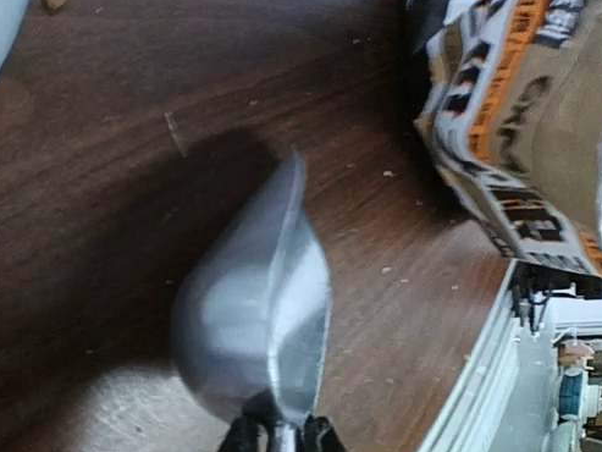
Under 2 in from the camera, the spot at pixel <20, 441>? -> No.
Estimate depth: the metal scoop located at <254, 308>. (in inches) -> The metal scoop located at <254, 308> has a depth from the camera of 3.7 in.
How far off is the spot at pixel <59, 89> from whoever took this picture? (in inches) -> The spot at pixel <59, 89> is at a depth of 4.4 in.
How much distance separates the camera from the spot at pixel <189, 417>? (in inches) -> From where the picture was taken, the spot at pixel <189, 417> is about 5.2 in away.
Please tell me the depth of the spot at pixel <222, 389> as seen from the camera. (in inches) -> The distance between the lens and the spot at pixel <222, 389> is 3.6 in.
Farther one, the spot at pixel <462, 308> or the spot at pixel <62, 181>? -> In terms of distance to the camera, between the spot at pixel <462, 308> and the spot at pixel <62, 181> the larger belongs to the spot at pixel <462, 308>.
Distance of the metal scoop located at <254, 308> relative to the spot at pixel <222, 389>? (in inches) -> The straight-line distance between the spot at pixel <222, 389> and the metal scoop located at <254, 308> is 0.8 in.
